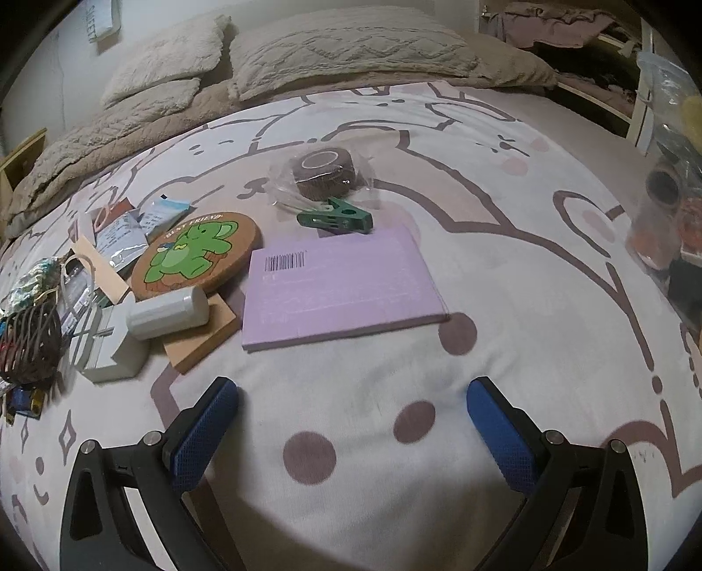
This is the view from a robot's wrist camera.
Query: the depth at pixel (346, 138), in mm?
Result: Its depth is about 261 mm.
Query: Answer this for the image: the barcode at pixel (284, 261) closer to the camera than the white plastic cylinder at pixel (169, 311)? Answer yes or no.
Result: No.
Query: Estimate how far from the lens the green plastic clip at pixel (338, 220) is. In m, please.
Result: It's about 0.159 m away.
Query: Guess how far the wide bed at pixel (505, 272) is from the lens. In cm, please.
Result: 13.4 cm or so.
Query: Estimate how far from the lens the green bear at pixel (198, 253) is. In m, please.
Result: 0.150 m or so.
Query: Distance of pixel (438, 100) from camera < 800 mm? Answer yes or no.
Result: Yes.
